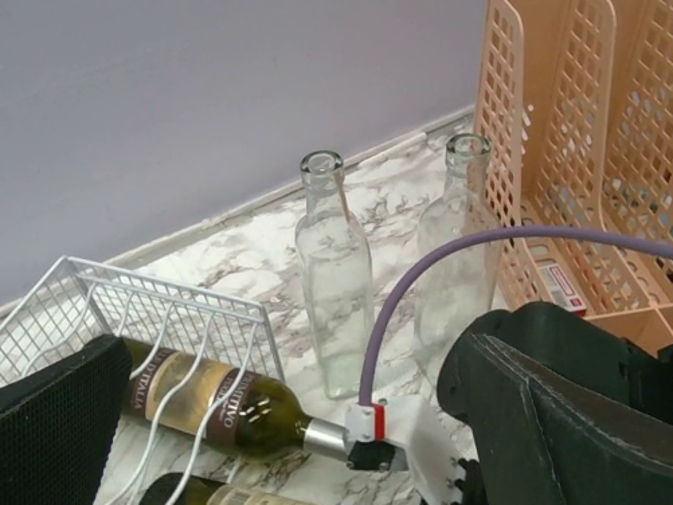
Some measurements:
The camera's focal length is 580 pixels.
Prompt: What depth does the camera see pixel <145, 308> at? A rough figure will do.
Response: 0.63 m.

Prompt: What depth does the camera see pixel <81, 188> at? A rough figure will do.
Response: 0.65 m.

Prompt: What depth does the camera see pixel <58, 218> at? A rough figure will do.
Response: 0.66 m.

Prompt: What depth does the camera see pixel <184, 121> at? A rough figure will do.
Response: 0.67 m.

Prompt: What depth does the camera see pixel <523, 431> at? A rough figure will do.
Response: 0.11 m.

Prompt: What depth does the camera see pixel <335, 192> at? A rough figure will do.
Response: 0.41 m.

